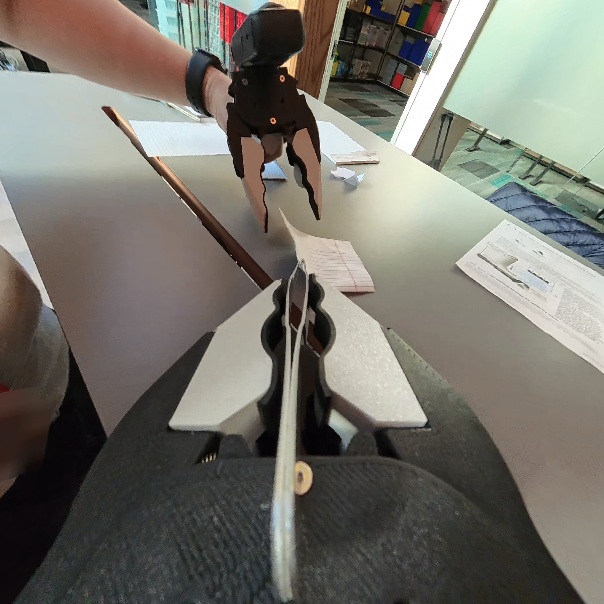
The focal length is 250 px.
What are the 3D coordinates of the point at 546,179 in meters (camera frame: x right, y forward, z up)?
(4.316, 4.472, 2.157)

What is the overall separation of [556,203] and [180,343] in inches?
224.48

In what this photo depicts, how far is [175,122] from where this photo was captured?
470 millimetres

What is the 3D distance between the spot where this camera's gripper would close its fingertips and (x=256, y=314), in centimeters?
5.5

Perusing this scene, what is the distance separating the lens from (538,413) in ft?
0.821

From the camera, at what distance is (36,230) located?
0.253 meters

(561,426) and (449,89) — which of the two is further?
(449,89)

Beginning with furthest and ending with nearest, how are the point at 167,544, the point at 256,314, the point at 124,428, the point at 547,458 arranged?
the point at 547,458 → the point at 256,314 → the point at 124,428 → the point at 167,544

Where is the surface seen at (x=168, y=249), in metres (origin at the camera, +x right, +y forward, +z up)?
(-0.146, 0.276, 0.057)

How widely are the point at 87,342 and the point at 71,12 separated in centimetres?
30.7

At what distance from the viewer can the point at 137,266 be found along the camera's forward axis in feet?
0.831

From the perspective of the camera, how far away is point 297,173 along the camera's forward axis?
0.340m

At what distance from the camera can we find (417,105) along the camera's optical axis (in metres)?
1.798

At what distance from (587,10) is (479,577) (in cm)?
227.2

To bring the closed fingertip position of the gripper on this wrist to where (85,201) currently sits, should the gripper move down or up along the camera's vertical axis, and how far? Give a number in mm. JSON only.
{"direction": "up", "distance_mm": 104}

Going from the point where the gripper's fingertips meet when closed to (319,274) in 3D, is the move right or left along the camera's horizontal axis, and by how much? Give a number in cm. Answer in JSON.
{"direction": "right", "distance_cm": 2.2}

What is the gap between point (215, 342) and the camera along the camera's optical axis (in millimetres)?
90

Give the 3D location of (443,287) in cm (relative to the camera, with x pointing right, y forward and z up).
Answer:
(19.2, 34.4, 2.0)

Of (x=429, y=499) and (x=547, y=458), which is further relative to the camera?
(x=547, y=458)

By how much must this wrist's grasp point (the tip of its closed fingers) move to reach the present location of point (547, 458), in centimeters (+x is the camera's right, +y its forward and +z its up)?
(21.7, 6.9, -15.1)

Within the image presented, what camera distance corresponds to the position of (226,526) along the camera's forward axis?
44 millimetres

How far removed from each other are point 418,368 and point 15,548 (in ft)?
1.124

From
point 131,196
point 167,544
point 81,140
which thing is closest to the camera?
point 167,544

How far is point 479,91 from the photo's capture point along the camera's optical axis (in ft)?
5.200

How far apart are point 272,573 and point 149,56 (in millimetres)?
407

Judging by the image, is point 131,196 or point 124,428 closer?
point 124,428

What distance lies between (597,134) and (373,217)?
1.845m
